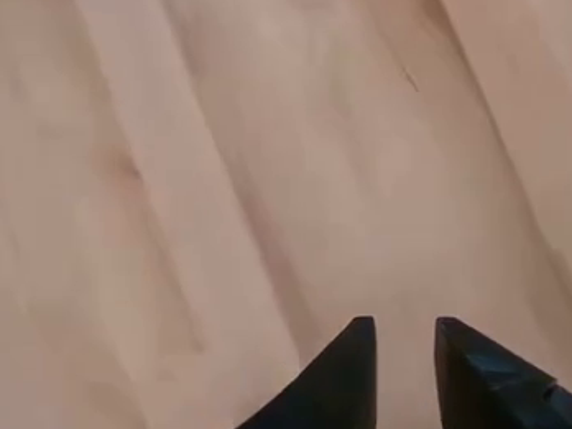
shallower of point <69, 267> and point <485, 12>: point <485, 12>
point <69, 267> to point <179, 40> straight line: 13.8 cm
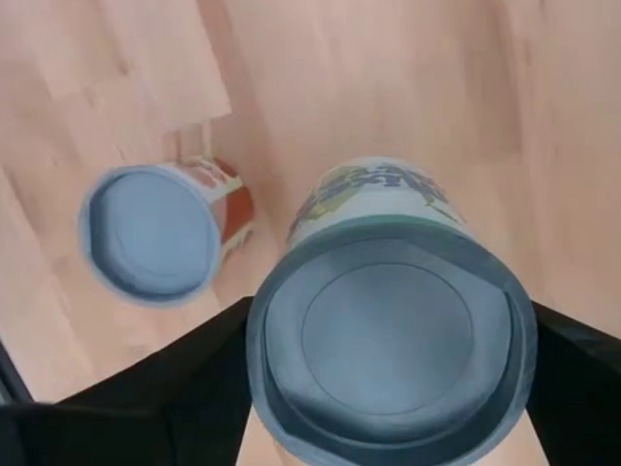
shallower of point <98, 194> and point <509, 375>: point <509, 375>
point <404, 26> to point <392, 312> straight line: 16.7 cm
